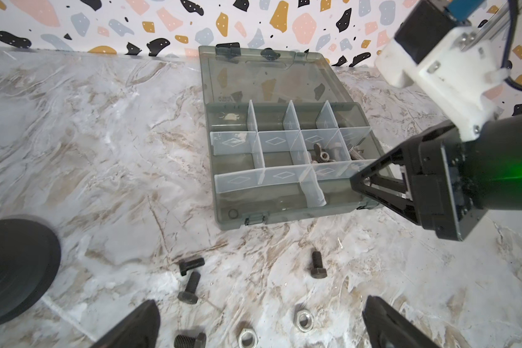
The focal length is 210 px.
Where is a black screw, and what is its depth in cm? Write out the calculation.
Location: (189, 344)
Endpoints: (174, 340), (204, 347)
Size in the image = √((204 - 174)² + (347 - 340)²) = 31 px
Physical size ≈ 3.7 cm
Depth = focal length · physical size / size in the image = 210 · 3.7 / 31 = 25.1 cm
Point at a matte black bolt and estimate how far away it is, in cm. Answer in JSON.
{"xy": [317, 271], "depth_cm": 29.1}
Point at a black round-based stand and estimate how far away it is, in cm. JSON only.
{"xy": [15, 251], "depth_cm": 24.5}
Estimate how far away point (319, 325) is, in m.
0.28
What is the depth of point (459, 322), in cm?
31.9
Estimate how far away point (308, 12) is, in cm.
44.6
